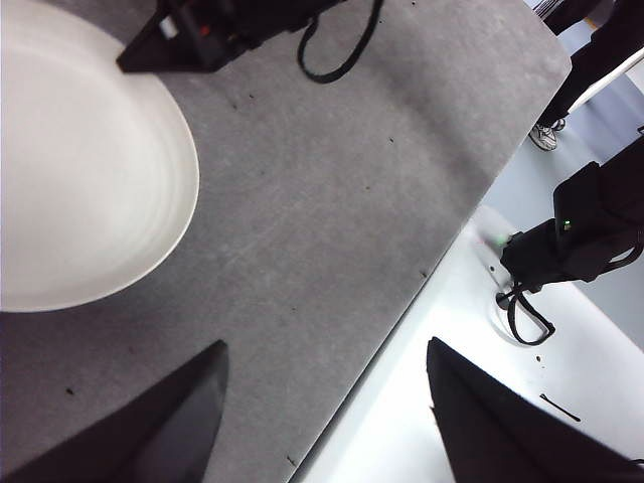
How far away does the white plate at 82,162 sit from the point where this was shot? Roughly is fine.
0.31 m

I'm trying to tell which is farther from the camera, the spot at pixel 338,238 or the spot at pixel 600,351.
the spot at pixel 600,351

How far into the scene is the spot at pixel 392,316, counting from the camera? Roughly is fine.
0.43 m

